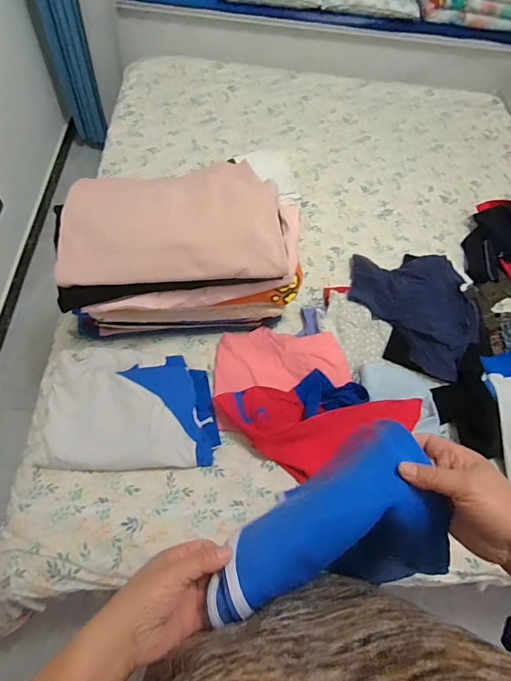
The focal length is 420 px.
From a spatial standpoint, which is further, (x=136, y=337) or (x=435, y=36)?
(x=435, y=36)

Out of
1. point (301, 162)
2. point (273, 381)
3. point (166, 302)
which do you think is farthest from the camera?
point (301, 162)

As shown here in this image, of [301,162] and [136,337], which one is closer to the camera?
[136,337]

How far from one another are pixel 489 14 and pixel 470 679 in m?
2.348

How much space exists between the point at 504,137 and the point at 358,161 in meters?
0.682

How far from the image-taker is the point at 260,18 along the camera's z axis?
1.756 m

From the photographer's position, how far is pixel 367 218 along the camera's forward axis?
4.518 feet

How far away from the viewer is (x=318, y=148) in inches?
59.83

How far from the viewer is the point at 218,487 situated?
0.946 meters

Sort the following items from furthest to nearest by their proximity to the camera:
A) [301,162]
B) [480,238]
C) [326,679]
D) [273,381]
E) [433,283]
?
[301,162] > [480,238] > [433,283] > [273,381] > [326,679]

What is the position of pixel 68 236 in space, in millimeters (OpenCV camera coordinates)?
(-394, -221, 882)

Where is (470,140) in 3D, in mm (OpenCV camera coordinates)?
(846, -784, 1640)

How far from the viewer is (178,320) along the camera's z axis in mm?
1025

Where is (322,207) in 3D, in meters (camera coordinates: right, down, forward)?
(0.222, -0.437, 1.375)

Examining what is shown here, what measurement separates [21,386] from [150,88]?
1.264m

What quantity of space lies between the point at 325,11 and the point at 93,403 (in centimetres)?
180.9

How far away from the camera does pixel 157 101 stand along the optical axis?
1537mm

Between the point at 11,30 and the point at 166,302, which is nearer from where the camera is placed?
the point at 166,302

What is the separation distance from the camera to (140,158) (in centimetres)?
139.1

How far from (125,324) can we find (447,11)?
1.887 m

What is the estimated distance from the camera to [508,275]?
4.267 feet

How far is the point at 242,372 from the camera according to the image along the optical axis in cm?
105.5

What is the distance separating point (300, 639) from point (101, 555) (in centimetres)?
72.2
